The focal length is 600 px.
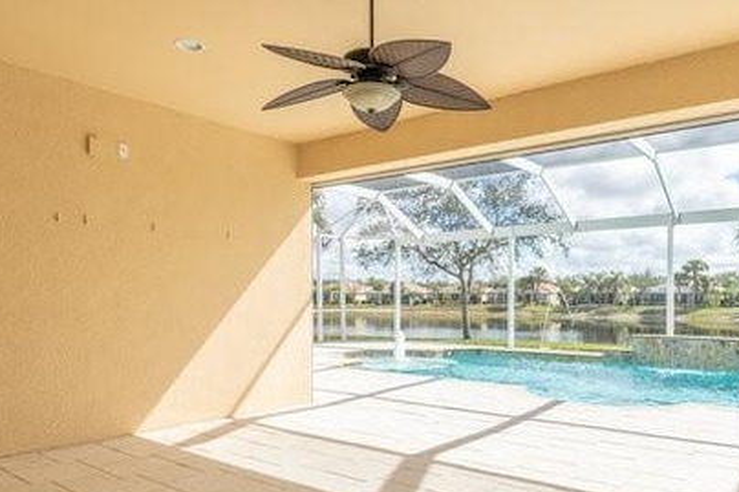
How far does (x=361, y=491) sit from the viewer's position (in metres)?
3.33

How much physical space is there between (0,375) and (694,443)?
15.5ft

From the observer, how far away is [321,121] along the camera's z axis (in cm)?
532

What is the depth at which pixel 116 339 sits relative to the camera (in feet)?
15.7

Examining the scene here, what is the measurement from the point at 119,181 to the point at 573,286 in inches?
397

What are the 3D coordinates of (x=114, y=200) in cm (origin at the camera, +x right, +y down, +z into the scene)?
(-190, -34, 483)

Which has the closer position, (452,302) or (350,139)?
(350,139)

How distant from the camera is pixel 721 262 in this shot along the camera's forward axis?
31.9 ft

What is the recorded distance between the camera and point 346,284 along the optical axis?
1388 cm

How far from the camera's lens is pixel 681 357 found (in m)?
8.44

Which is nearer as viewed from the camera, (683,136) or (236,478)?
(236,478)

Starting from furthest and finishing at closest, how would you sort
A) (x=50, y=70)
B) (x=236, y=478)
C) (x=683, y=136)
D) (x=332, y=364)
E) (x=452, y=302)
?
(x=452, y=302) → (x=332, y=364) → (x=683, y=136) → (x=50, y=70) → (x=236, y=478)

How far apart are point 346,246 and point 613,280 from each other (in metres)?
5.49

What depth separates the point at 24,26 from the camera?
3697 mm

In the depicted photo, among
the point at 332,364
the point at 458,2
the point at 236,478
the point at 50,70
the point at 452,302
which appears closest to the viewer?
the point at 458,2

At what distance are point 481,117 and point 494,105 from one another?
0.47 feet

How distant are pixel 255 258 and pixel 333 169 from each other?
1.11 metres

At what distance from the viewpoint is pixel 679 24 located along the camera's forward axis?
10.4 feet

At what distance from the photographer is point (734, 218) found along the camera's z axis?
754 centimetres

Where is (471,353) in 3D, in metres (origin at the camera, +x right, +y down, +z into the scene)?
(1.88, 1.98, 10.82)

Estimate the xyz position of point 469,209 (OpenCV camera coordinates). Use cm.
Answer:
(164, -59, 969)

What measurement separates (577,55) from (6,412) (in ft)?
14.3

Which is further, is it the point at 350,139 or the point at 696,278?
the point at 696,278
